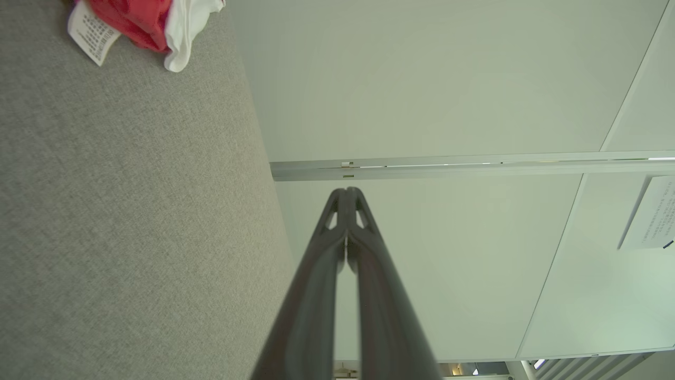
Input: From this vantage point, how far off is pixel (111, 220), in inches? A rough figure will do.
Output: Roughly 6 in.
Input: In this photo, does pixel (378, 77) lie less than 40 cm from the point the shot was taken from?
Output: No.
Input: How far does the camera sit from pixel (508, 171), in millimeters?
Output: Somewhere near 770 mm.
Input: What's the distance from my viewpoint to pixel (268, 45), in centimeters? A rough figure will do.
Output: I'd say 61 cm.
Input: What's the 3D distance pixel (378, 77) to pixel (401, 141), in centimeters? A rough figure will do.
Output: The distance is about 19 cm.
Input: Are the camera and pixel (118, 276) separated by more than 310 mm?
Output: No.
